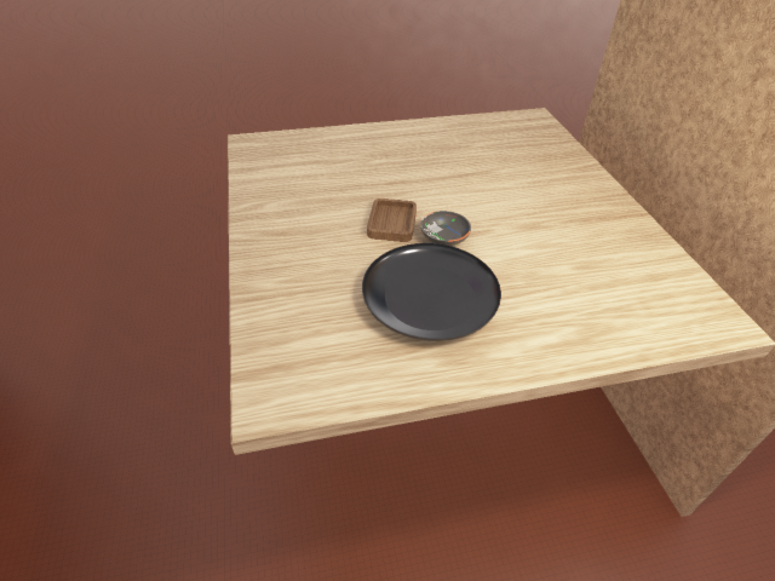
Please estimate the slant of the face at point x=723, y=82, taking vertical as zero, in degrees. 0
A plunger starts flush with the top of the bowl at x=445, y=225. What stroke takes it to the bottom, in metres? 0.02
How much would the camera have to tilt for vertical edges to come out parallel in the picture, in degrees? 44
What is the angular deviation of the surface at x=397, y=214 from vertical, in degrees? 90
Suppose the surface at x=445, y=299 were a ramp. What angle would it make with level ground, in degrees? 0
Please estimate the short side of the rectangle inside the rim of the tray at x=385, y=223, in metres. 0.06
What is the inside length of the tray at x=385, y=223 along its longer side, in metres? 0.08
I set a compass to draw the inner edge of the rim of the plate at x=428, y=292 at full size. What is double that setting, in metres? 0.20
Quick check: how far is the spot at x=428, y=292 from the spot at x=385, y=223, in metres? 0.18
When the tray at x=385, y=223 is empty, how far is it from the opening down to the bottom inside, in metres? 0.01
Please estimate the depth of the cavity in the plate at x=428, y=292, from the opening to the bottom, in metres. 0.02
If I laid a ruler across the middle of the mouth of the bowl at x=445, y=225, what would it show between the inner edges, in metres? 0.08
